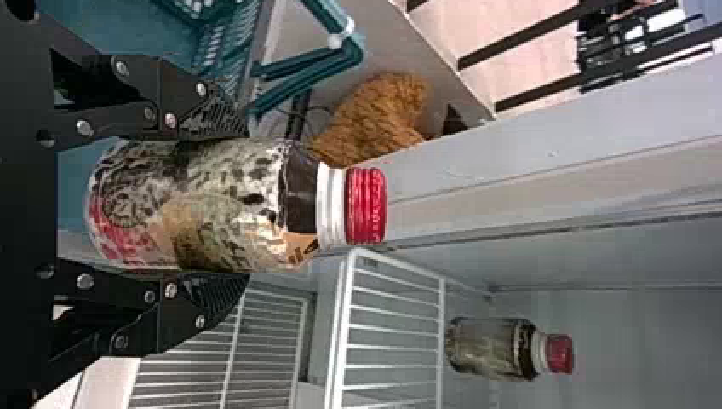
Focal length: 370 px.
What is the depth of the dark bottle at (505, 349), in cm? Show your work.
Physical size ≈ 12.9 cm
Endpoints: (446, 348), (572, 351)
Size in the image = √((572 − 446)² + (351 − 348)²) = 126 px
Distance = focal length × physical size ÷ size in the image = 370 × 12.9 ÷ 126 = 37.9 cm
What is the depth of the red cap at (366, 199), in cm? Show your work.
Physical size ≈ 3.2 cm
Endpoints: (366, 169), (366, 244)
Size in the image = 244 − 169 = 75 px
Distance = focal length × physical size ÷ size in the image = 370 × 3.2 ÷ 75 = 15.8 cm
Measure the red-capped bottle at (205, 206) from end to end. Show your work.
Physical size ≈ 12.7 cm
Endpoints: (87, 206), (385, 206)
Size in the image = 385 − 87 = 298 px
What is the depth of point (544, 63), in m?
2.01
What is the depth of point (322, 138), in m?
1.19
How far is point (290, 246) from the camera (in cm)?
14.0
